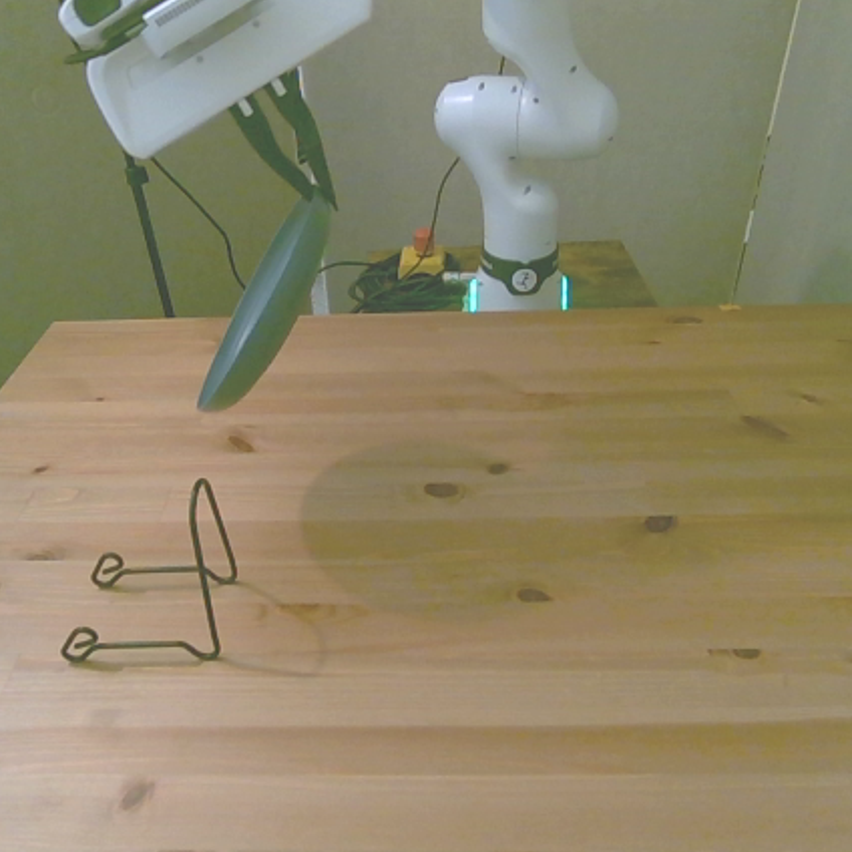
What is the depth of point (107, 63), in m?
0.522
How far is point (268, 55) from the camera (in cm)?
53.7
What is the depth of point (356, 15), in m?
0.538
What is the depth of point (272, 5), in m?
0.528
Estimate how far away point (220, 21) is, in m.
0.529
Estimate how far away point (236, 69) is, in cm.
53.7
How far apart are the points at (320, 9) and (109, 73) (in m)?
0.147
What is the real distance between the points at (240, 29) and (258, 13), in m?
0.016
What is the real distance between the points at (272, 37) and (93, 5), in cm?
11.3
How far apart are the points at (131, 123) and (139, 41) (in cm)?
5.3
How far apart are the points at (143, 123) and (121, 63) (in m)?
0.040
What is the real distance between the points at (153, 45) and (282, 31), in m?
0.086
